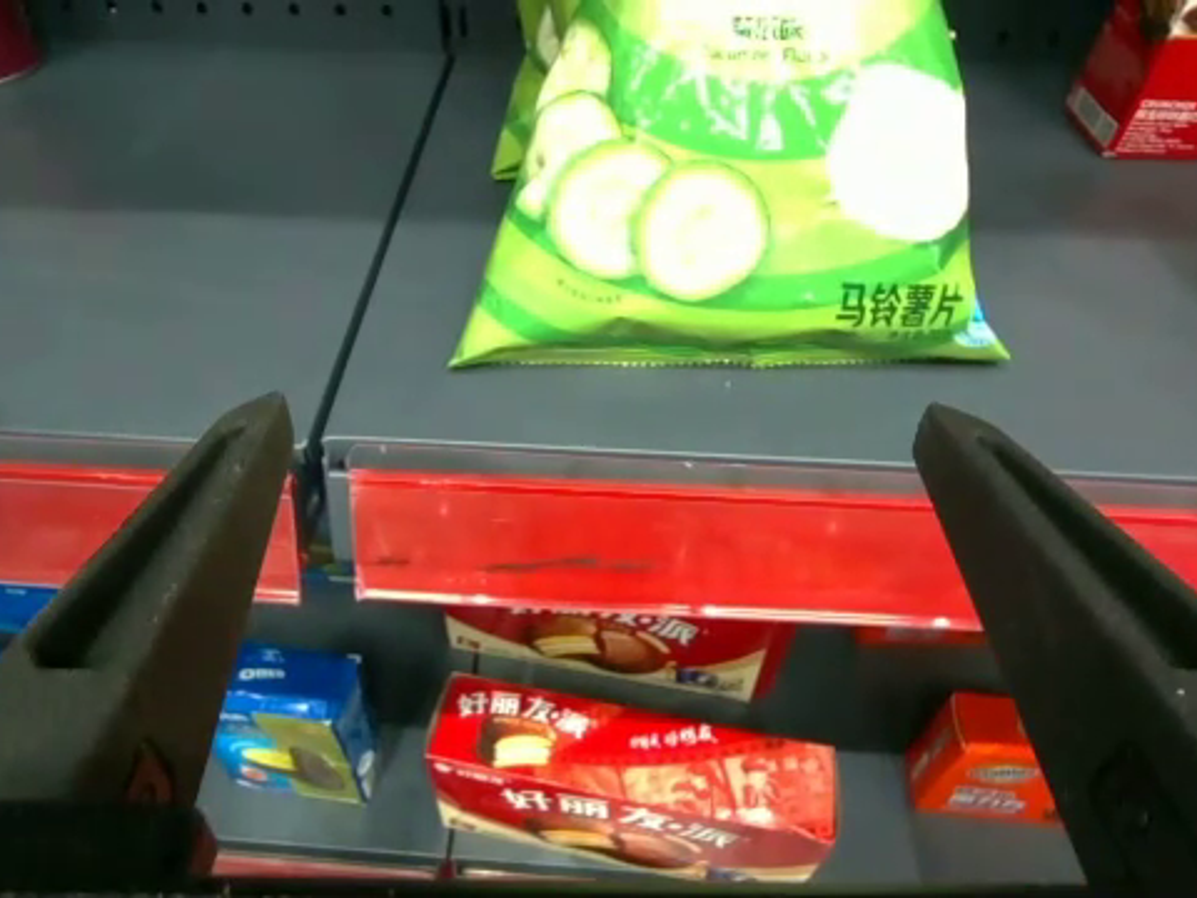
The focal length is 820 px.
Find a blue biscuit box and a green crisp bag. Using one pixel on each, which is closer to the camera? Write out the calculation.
Blue biscuit box: pixel (293, 744), depth ≈ 48.6 cm
Green crisp bag: pixel (736, 220), depth ≈ 21.8 cm
Comparison: 21.8 < 48.6
Closer: green crisp bag
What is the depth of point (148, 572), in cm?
8.6
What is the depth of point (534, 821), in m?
0.49
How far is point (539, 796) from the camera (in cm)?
46.7
